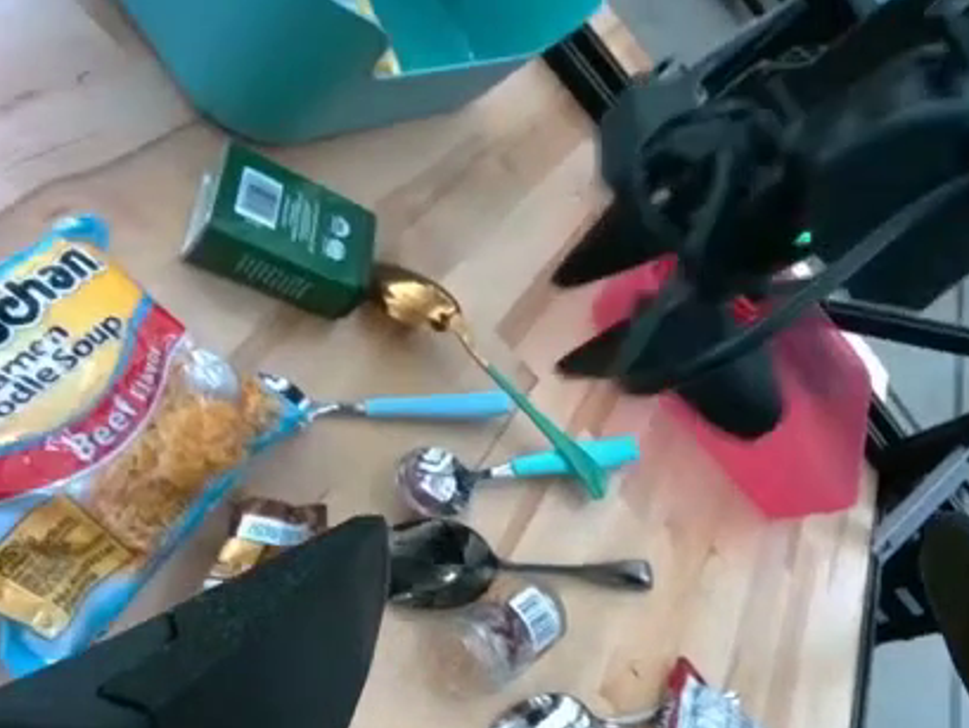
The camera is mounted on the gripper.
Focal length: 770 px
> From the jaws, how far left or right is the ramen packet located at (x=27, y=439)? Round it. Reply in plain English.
Measured sideways from the fingers, the position of the ramen packet located at (x=27, y=439) is 8 inches to the left.
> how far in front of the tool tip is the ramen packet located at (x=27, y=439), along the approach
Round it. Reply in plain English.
Along where the gripper points, the separation between its tips and the ramen packet located at (x=27, y=439) is 5 inches.
